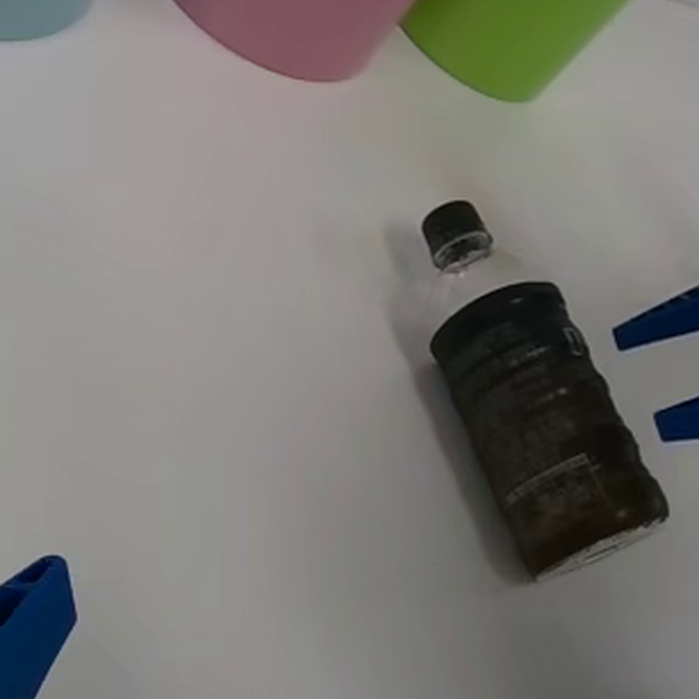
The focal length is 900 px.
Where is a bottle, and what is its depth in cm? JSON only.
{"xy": [552, 445], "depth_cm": 38.1}
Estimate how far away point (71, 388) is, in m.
0.334
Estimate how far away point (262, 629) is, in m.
0.325
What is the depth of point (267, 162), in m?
0.462
